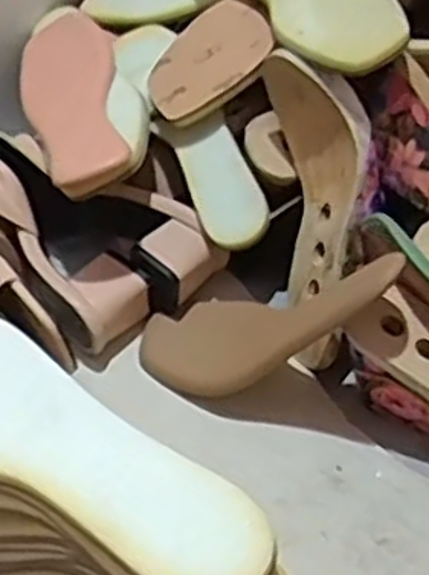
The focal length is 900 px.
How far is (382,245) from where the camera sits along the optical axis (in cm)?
63.1

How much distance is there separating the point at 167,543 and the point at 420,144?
1.351ft

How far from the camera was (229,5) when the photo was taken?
75.2 cm

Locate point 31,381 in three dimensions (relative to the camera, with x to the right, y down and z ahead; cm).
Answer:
(-8.1, 4.2, 40.8)

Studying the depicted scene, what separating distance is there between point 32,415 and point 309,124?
0.365 meters

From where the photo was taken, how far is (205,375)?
66.3cm

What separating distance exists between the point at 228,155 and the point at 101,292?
0.148 metres

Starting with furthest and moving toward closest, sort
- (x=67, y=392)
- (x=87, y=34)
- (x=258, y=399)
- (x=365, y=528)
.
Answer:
(x=87, y=34) → (x=258, y=399) → (x=365, y=528) → (x=67, y=392)

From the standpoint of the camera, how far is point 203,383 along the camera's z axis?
2.171 feet

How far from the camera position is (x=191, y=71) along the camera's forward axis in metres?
0.729

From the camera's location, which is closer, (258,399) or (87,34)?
(258,399)

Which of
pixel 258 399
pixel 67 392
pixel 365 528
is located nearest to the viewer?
pixel 67 392

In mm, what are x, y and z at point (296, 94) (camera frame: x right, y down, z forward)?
(62, -143, 670)

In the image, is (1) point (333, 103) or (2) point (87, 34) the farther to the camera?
(2) point (87, 34)

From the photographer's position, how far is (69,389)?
0.404 m

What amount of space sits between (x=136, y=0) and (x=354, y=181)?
0.304 metres

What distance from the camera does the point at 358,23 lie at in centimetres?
64.9

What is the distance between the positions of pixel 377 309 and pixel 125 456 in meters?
0.276

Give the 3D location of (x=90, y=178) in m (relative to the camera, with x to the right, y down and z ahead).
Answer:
(-0.087, -0.077, 0.652)

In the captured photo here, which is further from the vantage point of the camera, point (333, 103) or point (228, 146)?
point (228, 146)

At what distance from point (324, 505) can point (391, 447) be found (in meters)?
0.065

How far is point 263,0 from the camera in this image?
71.7 cm

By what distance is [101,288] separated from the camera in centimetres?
67.8
